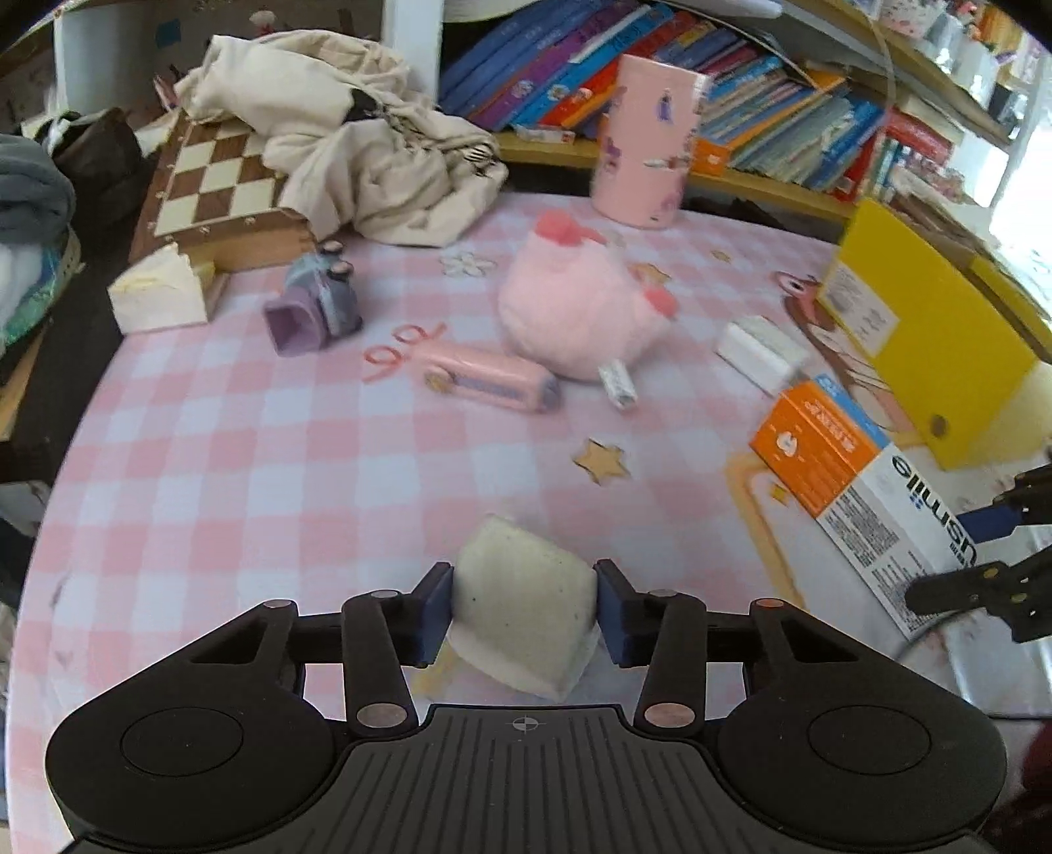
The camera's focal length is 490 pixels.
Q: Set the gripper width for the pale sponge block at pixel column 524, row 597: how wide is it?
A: approx. 4.5 cm
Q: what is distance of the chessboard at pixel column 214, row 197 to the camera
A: approx. 26.8 cm
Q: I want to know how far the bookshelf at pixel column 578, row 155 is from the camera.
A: approx. 44.1 cm
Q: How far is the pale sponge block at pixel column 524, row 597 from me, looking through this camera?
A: approx. 13.4 cm
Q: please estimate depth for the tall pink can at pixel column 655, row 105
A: approx. 33.0 cm
